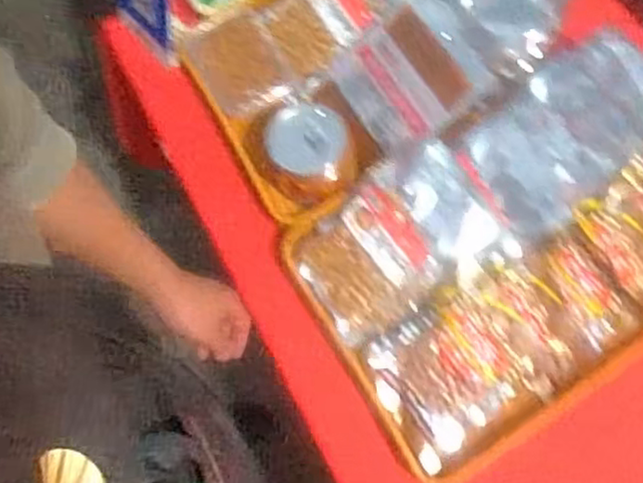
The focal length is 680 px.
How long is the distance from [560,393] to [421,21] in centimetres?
52.0

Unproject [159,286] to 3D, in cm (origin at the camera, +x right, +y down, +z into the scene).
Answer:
(-16.5, 4.5, 73.1)

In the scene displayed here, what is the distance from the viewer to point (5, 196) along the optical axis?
1.498 ft

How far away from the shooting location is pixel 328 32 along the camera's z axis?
0.978 metres

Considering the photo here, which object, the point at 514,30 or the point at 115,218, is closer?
the point at 115,218

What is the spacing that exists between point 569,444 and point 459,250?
1.482 feet

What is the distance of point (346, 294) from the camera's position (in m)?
0.843

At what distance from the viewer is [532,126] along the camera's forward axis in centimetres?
80.7

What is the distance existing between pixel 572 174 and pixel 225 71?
532 mm

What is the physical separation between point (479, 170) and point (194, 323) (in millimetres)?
371

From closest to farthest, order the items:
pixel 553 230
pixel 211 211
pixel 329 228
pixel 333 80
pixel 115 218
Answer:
pixel 115 218, pixel 553 230, pixel 329 228, pixel 333 80, pixel 211 211

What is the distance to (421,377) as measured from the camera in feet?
2.613

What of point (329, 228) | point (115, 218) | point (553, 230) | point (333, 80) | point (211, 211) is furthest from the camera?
point (211, 211)

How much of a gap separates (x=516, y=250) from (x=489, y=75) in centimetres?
27.1

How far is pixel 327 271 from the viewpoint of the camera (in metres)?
0.852

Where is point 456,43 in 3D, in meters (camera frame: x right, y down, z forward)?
(0.186, -0.275, 0.905)

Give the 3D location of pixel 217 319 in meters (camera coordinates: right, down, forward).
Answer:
(-0.114, 0.086, 0.790)

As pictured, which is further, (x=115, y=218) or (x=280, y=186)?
(x=280, y=186)

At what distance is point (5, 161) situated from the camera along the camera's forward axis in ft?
1.509

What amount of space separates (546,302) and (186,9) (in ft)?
2.221

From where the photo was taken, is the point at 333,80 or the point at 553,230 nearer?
the point at 553,230

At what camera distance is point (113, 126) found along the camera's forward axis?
4.006 ft

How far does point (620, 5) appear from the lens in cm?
97.6
